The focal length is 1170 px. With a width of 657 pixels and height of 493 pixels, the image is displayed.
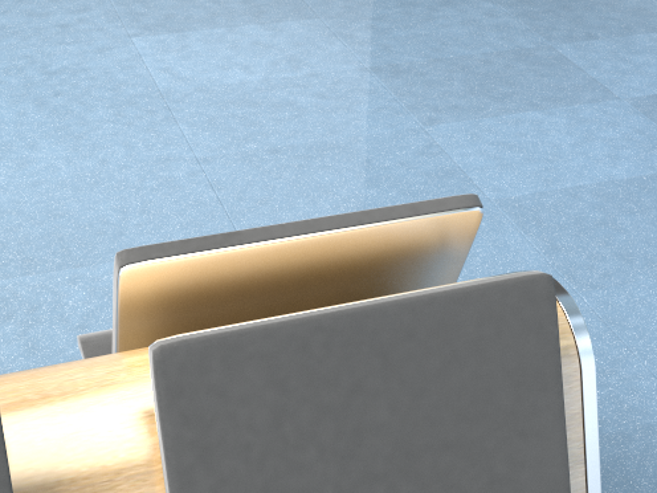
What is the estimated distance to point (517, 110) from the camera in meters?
3.87

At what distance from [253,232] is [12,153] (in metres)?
2.24

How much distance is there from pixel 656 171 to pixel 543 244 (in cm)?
60

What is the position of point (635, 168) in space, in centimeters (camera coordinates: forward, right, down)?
(354, 93, -23)

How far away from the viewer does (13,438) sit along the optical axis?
4.32ft

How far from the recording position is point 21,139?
11.8 ft

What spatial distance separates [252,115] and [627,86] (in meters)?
1.32

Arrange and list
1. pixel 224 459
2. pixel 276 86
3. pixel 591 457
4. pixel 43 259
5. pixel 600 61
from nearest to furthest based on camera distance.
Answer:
pixel 224 459
pixel 591 457
pixel 43 259
pixel 276 86
pixel 600 61

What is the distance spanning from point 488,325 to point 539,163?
88.2 inches

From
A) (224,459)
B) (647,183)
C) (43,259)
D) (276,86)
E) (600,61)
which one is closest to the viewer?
(224,459)

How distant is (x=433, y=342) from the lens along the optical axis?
1370 millimetres

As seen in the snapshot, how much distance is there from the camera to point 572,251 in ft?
10.3

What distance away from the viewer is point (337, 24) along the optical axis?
14.7ft

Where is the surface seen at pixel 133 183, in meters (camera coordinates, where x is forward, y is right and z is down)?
(3.39, -0.56, -0.18)

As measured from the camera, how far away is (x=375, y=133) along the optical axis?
12.1ft

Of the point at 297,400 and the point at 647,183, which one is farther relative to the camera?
the point at 647,183

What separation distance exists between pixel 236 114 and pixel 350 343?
2.53 meters

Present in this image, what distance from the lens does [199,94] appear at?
3.91 m

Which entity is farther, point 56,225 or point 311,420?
point 56,225

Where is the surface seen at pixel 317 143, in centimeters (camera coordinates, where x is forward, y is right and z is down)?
(363, -3, -32)

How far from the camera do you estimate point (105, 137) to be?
3.63 m

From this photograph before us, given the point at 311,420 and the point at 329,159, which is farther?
the point at 329,159

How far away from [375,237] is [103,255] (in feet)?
5.45
